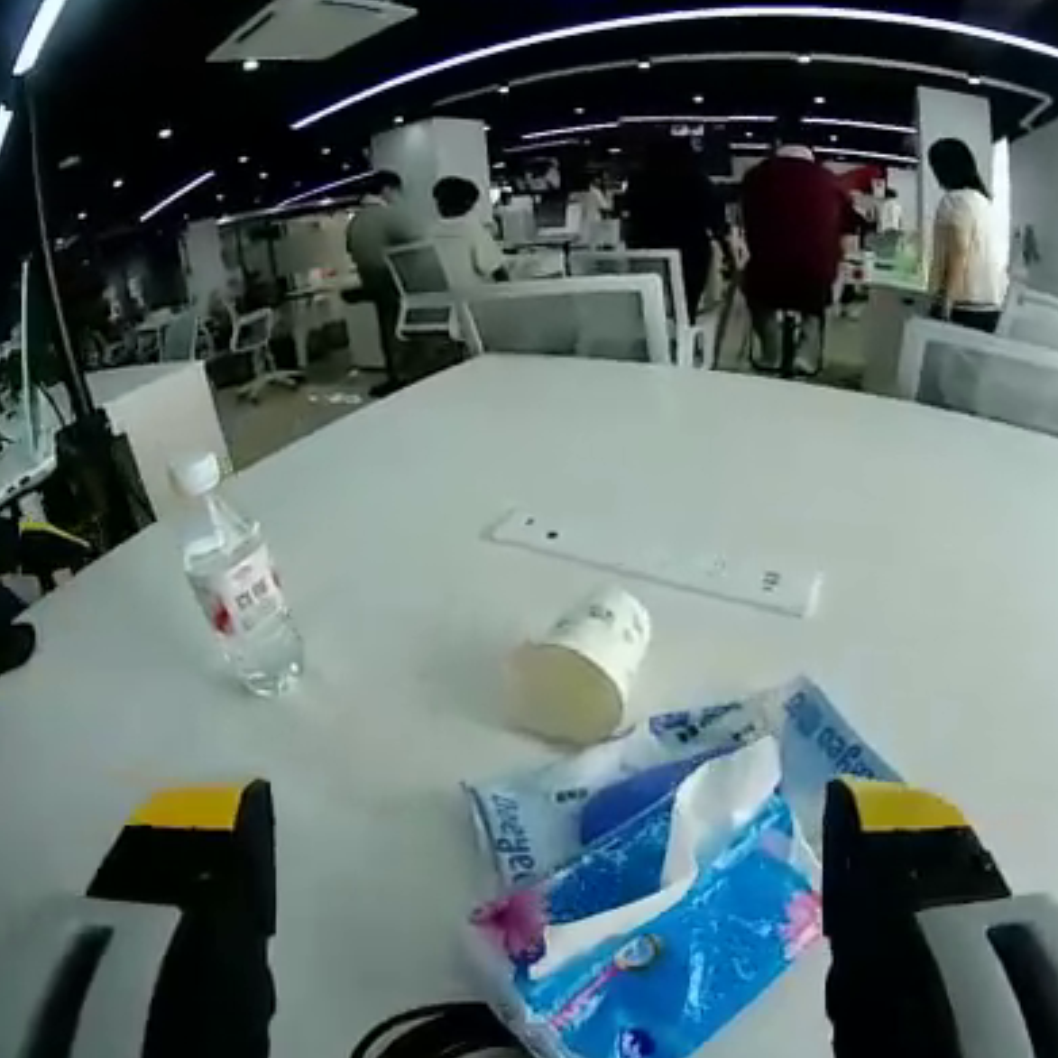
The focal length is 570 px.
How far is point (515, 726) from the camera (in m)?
0.347
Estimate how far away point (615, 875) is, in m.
0.216
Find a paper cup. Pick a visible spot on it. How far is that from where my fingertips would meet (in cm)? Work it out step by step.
Where the fingertips would meet: pixel (584, 762), depth ≈ 12.8 cm
Paper cup: pixel (575, 672), depth ≈ 30.7 cm
Ahead = object depth - fingertip depth = 30.7 - 12.8 = 17.9 cm
Right of the fingertips ≈ 1.0 cm
Down from the fingertips ≈ 2.3 cm
Distance = sqrt(ahead^2 + right^2 + down^2) = sqrt(17.9^2 + 1.0^2 + 2.3^2) = 18.1 cm
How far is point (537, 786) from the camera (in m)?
0.292
